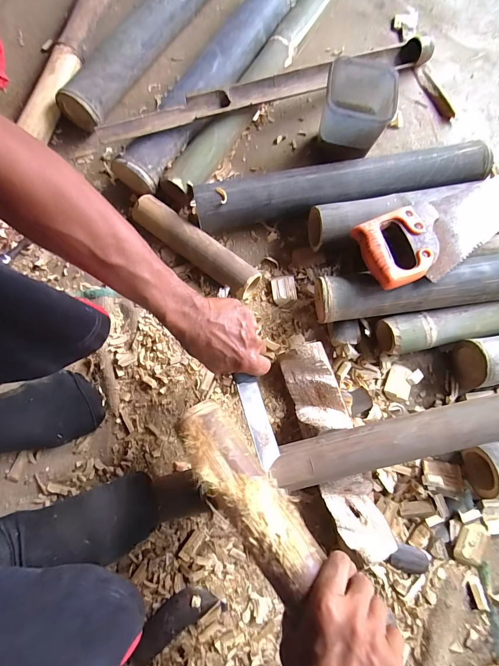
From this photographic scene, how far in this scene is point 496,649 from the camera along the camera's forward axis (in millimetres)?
452

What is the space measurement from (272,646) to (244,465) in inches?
11.16

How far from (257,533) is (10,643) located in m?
0.210

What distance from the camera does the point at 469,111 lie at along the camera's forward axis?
63.3 cm

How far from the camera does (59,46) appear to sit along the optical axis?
592mm

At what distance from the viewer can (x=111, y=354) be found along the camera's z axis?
523 mm

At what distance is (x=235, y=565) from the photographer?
0.466 metres

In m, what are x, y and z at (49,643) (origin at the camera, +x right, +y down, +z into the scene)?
(-0.151, 0.236, 0.250)

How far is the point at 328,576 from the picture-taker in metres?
0.309

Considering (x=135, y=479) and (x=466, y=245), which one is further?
(x=466, y=245)

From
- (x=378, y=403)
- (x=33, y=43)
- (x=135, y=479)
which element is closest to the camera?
(x=135, y=479)

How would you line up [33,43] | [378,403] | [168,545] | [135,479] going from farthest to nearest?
[33,43] > [378,403] > [168,545] > [135,479]

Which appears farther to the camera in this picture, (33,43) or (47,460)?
(33,43)

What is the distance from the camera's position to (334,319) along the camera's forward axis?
504 mm

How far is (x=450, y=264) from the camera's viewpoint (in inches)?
18.75

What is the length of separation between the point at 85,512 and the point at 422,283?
0.540 metres

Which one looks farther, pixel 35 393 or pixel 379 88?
pixel 379 88

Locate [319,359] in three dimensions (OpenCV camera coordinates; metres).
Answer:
(0.103, 0.039, 0.482)

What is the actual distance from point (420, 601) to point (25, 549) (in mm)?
516

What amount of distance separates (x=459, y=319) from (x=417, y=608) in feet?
1.357

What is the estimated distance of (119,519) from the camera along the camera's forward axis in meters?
0.399

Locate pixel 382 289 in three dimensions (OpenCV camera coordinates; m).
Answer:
(0.192, -0.063, 0.474)

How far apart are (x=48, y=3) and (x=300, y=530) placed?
1.042 metres
